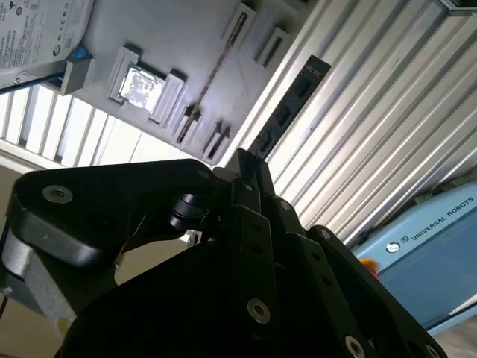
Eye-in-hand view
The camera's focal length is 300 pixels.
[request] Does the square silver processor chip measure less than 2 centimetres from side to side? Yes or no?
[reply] No
